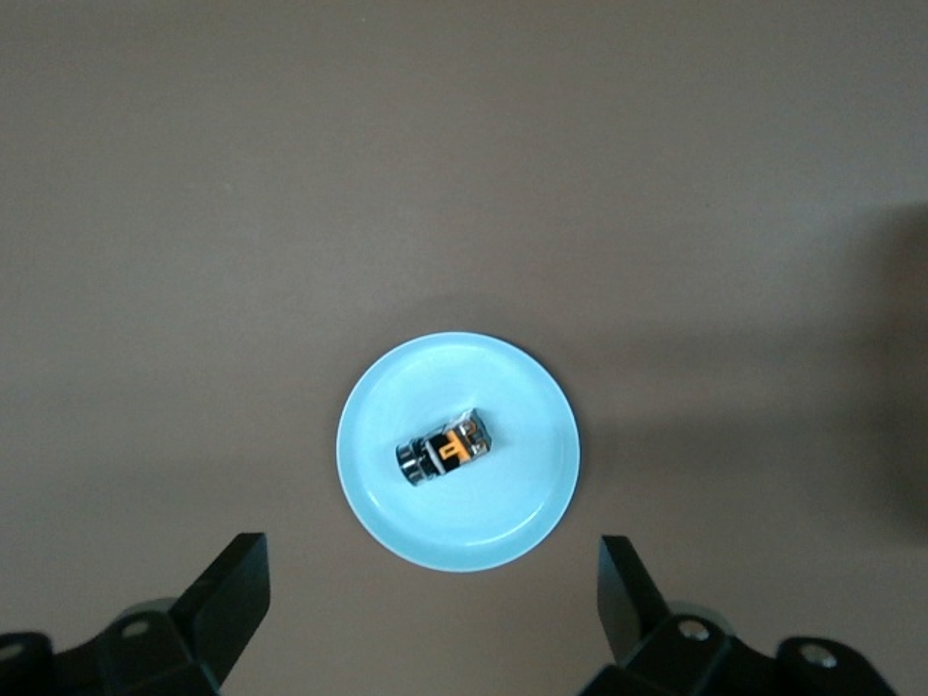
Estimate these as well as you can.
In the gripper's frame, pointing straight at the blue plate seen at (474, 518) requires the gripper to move down.
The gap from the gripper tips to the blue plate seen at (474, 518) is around 29 cm.
